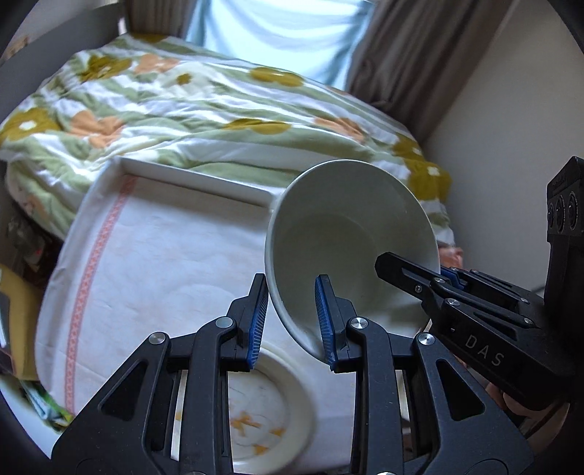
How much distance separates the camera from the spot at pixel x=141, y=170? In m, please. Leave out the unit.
0.273
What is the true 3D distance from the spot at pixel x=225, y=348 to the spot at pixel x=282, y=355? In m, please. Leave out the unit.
0.169
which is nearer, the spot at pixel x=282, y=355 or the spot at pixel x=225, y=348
spot at pixel x=225, y=348
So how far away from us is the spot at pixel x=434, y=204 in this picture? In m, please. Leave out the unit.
0.686
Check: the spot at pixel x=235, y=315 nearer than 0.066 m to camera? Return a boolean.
false
